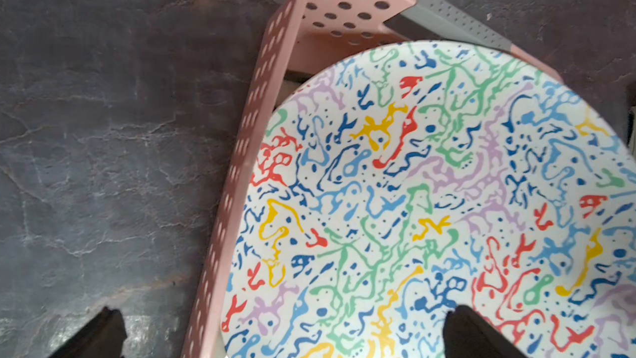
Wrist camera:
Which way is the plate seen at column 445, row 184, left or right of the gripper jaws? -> right
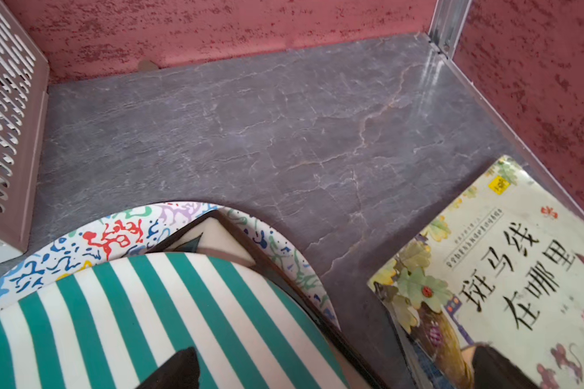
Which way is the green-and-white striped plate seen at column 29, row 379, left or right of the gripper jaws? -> left
